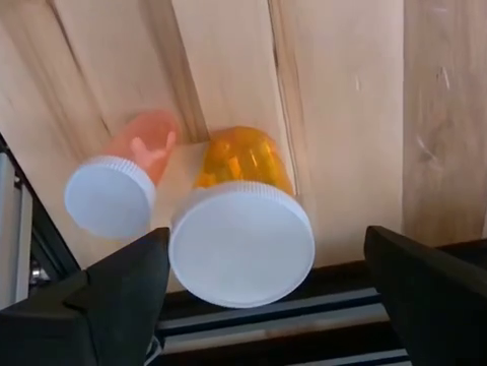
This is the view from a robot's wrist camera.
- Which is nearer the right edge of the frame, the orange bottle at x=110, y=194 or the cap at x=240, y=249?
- the cap
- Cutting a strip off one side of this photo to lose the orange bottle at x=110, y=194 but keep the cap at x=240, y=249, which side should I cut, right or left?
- left
